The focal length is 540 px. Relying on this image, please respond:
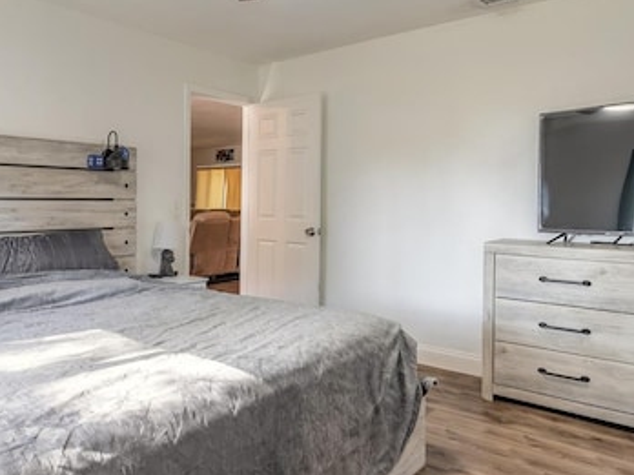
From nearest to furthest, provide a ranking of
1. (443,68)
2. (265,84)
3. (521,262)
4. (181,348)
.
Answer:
1. (181,348)
2. (521,262)
3. (443,68)
4. (265,84)

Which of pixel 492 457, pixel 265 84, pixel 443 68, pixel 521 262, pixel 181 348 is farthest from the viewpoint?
pixel 265 84

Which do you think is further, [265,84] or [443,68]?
[265,84]

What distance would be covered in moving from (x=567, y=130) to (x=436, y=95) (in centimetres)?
98

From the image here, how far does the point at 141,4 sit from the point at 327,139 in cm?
195

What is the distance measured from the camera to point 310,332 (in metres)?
2.05

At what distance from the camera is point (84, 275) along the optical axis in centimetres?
275

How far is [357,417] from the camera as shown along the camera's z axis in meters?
1.98

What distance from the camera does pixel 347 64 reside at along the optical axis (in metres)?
4.44

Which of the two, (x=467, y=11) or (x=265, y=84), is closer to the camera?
(x=467, y=11)

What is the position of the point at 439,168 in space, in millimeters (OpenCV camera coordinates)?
(862, -516, 4084)

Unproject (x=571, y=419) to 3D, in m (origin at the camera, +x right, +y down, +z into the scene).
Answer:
(1.35, 0.98, 3.29)

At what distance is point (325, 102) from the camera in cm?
458

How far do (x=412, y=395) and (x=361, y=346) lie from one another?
15.9 inches

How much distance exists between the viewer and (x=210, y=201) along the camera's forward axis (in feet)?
32.6

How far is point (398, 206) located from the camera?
429 centimetres

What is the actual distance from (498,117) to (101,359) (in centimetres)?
317

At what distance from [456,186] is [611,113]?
1.06 meters

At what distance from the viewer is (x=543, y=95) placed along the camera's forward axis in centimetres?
369

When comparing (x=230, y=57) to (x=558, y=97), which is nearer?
(x=558, y=97)

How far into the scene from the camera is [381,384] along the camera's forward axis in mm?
2163

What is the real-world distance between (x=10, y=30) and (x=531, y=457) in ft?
11.9

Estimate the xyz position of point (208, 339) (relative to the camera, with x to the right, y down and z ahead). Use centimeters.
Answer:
(-40, 36, 191)
